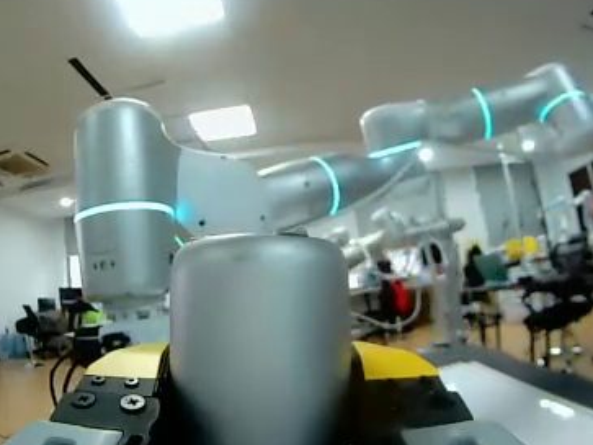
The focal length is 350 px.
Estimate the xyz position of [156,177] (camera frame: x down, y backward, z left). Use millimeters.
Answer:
(-39, -292, 126)

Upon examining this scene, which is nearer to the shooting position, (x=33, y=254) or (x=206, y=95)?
(x=206, y=95)

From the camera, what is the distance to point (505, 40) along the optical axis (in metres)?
2.37

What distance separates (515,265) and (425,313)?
148.2cm

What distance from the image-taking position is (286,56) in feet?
8.09

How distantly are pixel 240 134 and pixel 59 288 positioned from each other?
4174 millimetres

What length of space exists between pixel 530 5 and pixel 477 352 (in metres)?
2.77

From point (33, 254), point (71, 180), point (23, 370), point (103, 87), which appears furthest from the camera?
point (33, 254)

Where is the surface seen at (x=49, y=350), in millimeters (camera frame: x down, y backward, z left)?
(2072, -4056, 3702)

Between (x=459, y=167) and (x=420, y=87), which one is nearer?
(x=420, y=87)

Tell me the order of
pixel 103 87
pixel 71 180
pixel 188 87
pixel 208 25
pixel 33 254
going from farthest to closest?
pixel 33 254 > pixel 71 180 > pixel 188 87 > pixel 103 87 > pixel 208 25

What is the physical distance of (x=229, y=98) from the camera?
2.93 m

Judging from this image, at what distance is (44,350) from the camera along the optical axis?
13.002 feet

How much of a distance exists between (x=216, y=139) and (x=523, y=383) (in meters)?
3.62

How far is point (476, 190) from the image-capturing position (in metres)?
4.89

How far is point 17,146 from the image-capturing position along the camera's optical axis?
2.73 m

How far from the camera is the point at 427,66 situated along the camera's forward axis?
9.062 ft

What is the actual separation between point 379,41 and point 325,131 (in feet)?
5.22

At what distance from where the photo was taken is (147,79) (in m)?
2.38

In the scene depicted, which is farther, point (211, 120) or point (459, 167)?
point (459, 167)

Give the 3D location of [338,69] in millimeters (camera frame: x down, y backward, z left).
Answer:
(-1292, -2736, -381)

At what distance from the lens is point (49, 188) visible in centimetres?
381.3

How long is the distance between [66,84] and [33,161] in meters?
1.67
